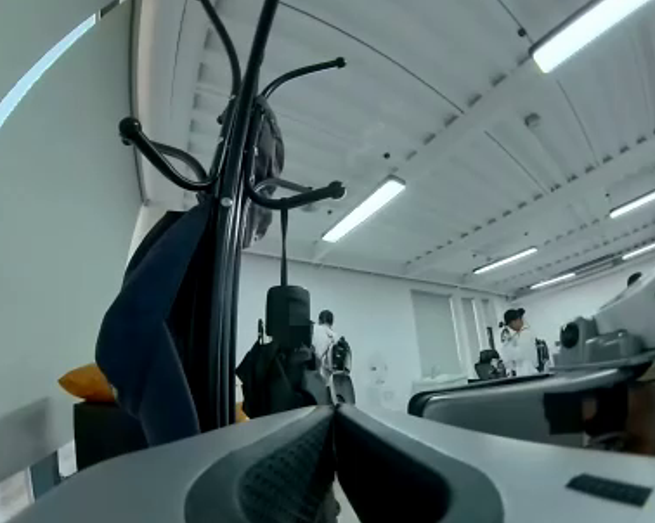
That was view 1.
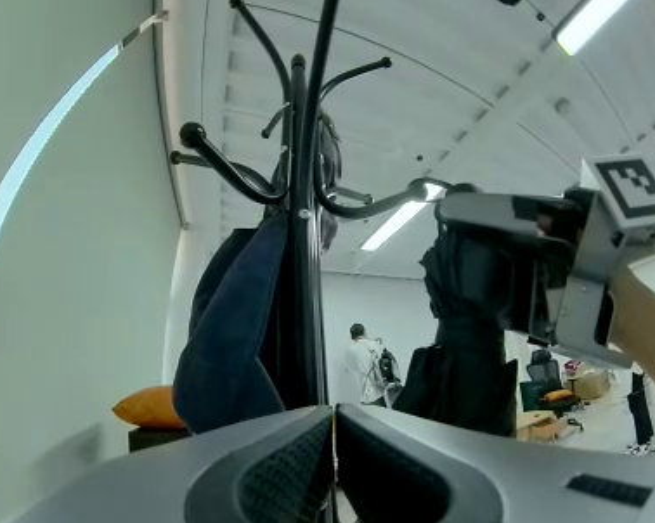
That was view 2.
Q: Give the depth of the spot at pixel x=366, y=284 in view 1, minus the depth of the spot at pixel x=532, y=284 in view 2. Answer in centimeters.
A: 393 cm
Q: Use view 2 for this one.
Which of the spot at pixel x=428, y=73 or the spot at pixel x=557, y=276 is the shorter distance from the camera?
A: the spot at pixel x=557, y=276
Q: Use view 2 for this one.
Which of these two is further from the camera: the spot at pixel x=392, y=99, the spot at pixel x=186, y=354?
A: the spot at pixel x=392, y=99
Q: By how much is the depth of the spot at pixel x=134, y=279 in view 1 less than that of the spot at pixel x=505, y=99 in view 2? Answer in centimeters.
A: 134 cm
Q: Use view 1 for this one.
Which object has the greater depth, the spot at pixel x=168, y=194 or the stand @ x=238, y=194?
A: the spot at pixel x=168, y=194
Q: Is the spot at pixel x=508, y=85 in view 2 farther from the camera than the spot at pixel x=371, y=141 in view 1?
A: no
